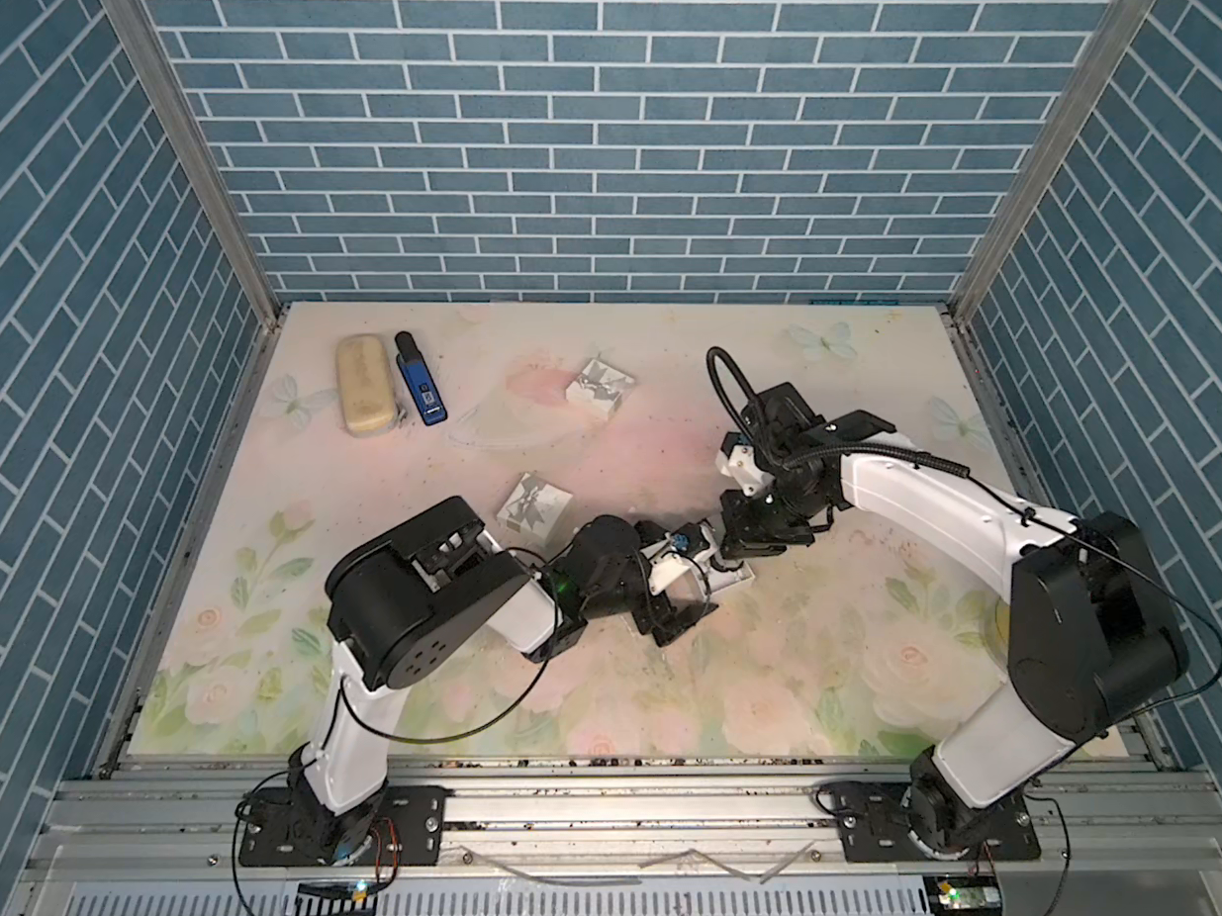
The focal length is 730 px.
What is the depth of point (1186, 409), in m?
0.807
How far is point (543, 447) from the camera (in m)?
1.060
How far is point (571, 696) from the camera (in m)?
0.839
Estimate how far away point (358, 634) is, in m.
0.519
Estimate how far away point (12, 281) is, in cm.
71.1
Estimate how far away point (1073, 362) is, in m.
1.002
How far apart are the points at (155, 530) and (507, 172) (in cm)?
68.3
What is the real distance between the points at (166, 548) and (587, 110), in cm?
82.4
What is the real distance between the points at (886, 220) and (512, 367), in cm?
63.2
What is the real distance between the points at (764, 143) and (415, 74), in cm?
48.7
